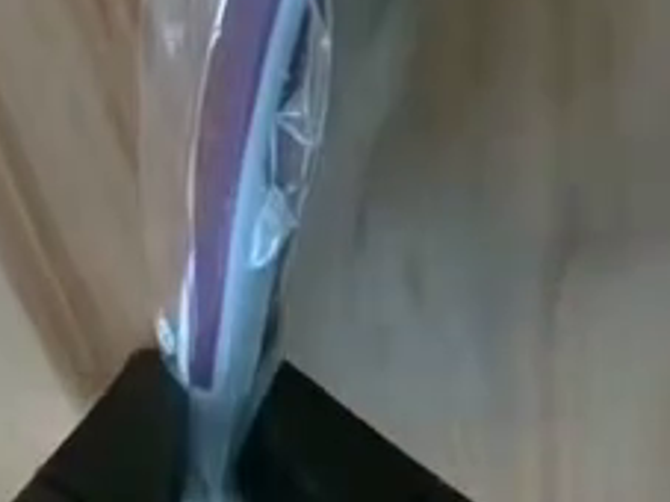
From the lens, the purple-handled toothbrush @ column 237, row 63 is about 90 mm away.
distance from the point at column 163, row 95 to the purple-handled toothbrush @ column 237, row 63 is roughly 9 mm
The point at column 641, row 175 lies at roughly 109 mm from the camera.
